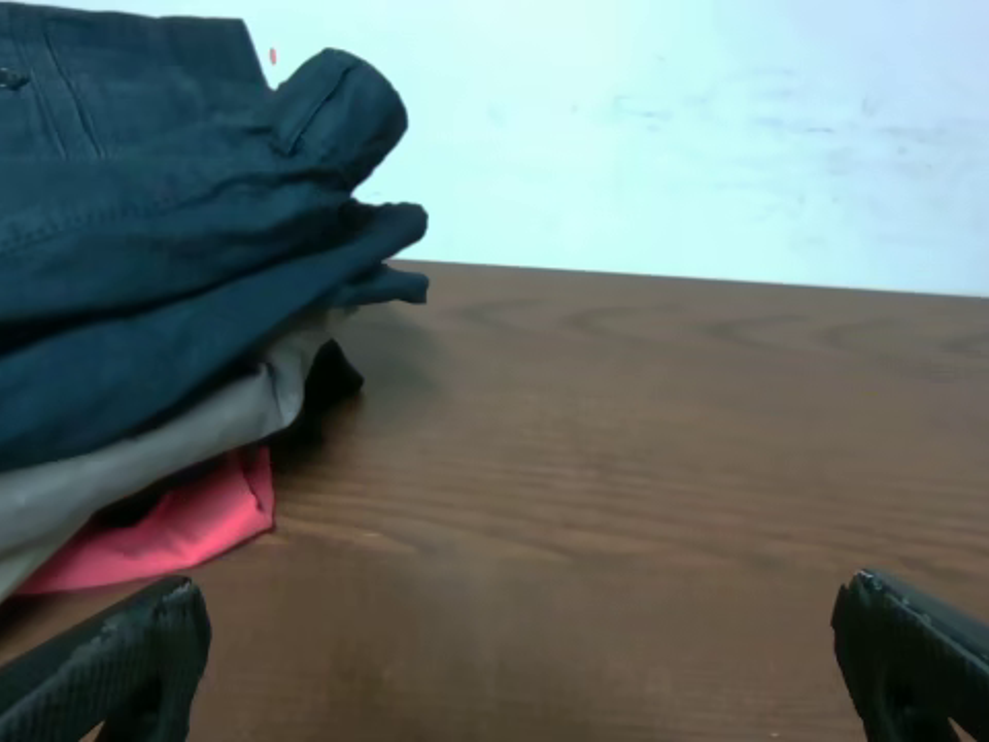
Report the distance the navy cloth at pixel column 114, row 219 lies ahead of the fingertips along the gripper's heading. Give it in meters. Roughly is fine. Roughly 0.14 meters
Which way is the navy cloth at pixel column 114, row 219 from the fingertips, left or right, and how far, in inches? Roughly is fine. 5 inches to the left
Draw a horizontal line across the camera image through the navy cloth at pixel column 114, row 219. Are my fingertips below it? Yes
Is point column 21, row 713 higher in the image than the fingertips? No
